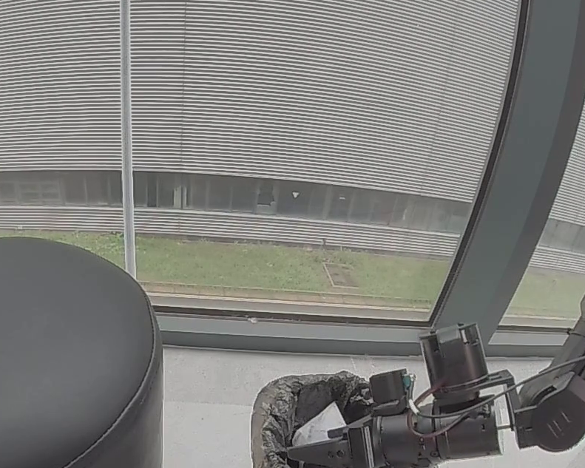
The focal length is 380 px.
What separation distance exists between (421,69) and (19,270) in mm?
821

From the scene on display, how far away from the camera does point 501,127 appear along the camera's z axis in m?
0.88

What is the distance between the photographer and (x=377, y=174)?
0.88 m

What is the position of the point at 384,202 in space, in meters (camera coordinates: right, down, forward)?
(0.210, -0.073, 0.906)

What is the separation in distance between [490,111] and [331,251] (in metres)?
0.49

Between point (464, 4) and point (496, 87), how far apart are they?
0.630 feet

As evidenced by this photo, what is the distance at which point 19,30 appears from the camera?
590 millimetres

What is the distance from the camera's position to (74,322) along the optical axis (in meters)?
0.23

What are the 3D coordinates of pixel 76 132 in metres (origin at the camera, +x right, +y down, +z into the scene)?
(-0.423, -0.222, 0.698)

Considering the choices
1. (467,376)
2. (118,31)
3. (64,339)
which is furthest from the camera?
(118,31)

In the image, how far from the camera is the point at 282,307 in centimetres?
97.0

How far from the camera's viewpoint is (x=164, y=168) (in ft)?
2.52

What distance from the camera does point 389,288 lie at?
1.01 metres

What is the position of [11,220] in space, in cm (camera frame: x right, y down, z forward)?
(-62.9, -5.0, 72.7)

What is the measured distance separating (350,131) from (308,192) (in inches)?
6.16

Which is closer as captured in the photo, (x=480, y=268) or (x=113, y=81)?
(x=113, y=81)

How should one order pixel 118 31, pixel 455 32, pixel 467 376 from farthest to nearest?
pixel 455 32 → pixel 118 31 → pixel 467 376

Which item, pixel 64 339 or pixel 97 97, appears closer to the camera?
pixel 64 339

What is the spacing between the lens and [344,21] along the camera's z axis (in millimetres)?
736

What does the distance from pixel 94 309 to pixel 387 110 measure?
0.74 metres

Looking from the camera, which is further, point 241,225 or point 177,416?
point 241,225

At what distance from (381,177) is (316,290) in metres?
0.31

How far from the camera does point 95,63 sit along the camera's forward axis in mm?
657
